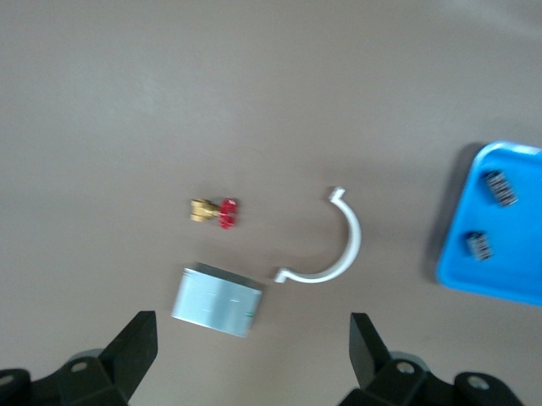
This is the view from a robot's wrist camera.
Depth estimate for the spot at x=437, y=66, please.
Answer:
The spot at x=437, y=66 sits about 53.3cm away.
What depth does the camera see the spot at x=113, y=261 at?
Answer:
59.2cm from the camera.
In three-dimensional space, how far apart are the spot at x=100, y=189 and the spot at x=202, y=283?
Answer:
Estimated: 24.1cm.
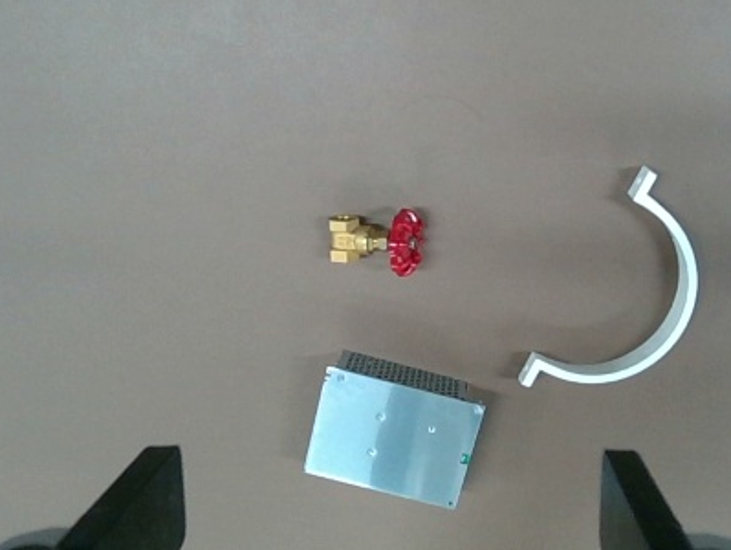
Depth estimate for the spot at x=658, y=184, please.
Answer:
The spot at x=658, y=184 sits about 53.4cm away.
What depth does the camera see the spot at x=557, y=184 at?
Answer:
54.6cm from the camera.
In three-dimensional space, how far apart are the spot at x=495, y=206 and the spot at x=118, y=72?
Answer:
Estimated: 31.6cm.
